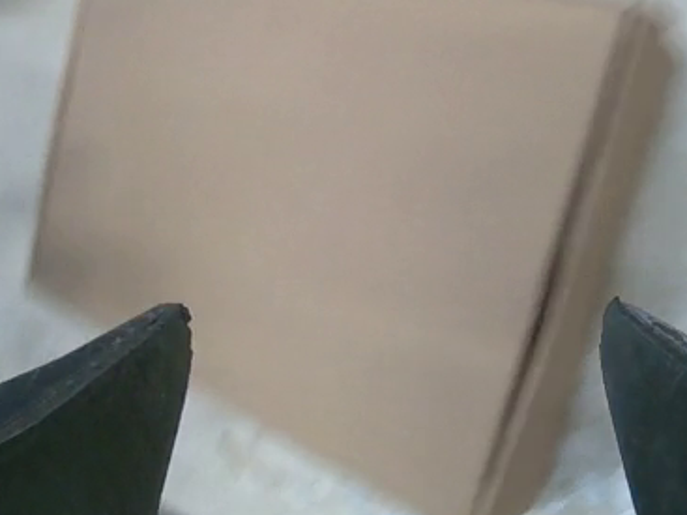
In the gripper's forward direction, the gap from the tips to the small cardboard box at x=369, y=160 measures 105 mm.
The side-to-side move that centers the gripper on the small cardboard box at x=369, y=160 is 9 mm to the left.
